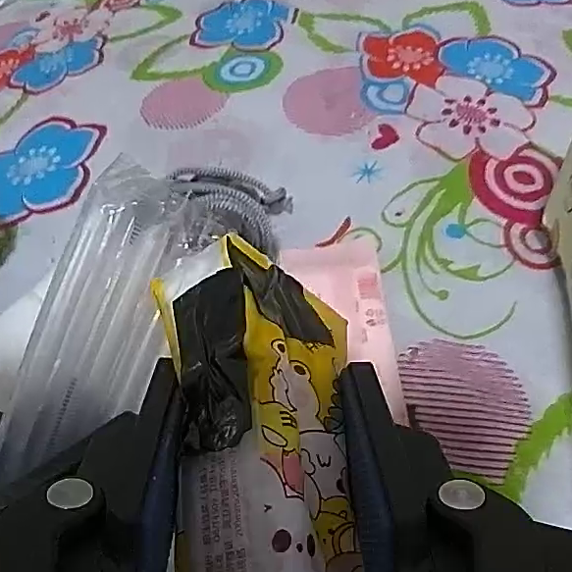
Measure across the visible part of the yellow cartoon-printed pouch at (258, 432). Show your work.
Real span ≈ 2.7 cm
Opposite edges: (185, 439), (343, 425)
Span in pixels = √((343 - 185)² + (439 - 425)²) = 159 px
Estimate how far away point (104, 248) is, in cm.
13.1
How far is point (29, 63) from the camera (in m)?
0.425
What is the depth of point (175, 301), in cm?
11.7
